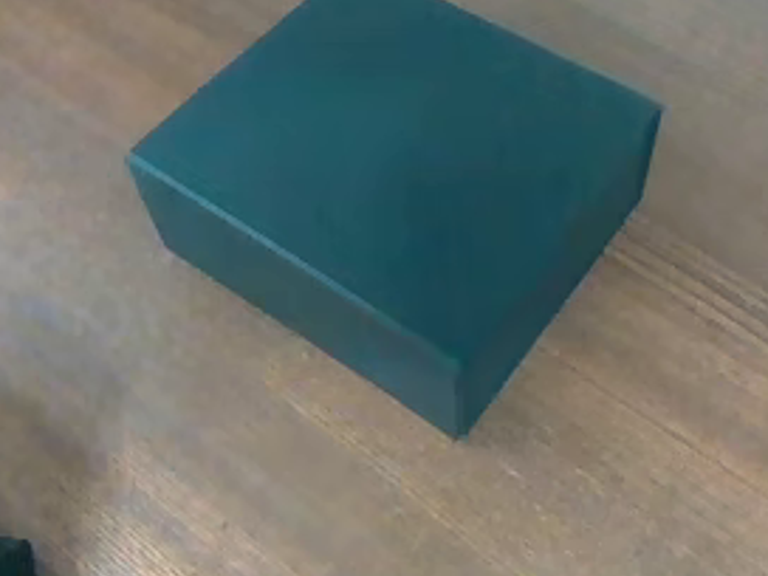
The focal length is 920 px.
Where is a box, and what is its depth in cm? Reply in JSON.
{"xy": [393, 173], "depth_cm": 44.5}
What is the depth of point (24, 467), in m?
0.45
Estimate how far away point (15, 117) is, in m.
0.58
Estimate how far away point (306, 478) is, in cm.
44.7
